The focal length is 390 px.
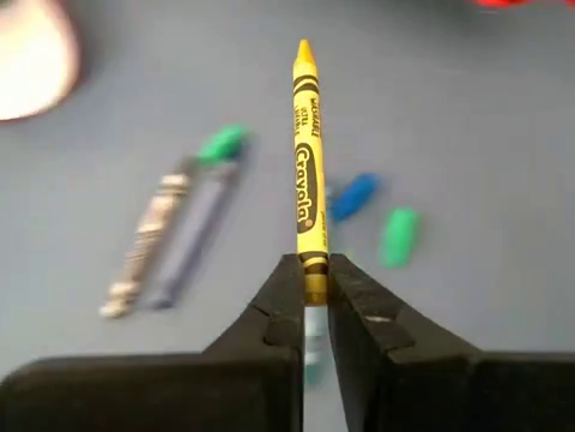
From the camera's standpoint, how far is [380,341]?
0.206ft

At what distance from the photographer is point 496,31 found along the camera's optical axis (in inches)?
6.70

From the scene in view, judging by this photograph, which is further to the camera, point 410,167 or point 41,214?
point 41,214

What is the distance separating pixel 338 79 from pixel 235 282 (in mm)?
108

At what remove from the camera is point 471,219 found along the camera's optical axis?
6.38 inches

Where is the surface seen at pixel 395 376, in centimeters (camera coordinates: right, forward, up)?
(1.5, 5.5, -2.3)

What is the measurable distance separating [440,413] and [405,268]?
12.6 centimetres

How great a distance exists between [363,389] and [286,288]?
0.025 meters

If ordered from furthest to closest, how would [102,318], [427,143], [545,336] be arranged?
[102,318], [427,143], [545,336]

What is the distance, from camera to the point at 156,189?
20.4 cm

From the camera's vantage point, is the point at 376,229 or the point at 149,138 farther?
the point at 149,138

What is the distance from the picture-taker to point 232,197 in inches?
7.53

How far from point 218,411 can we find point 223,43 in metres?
0.205

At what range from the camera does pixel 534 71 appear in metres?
0.164

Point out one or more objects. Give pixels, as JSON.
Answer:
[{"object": "yellow crayon", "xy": [304, 157]}]

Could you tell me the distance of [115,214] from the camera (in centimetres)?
20.9

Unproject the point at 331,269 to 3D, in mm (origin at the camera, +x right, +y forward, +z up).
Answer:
(11, 95, -13)

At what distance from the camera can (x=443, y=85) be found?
173 mm
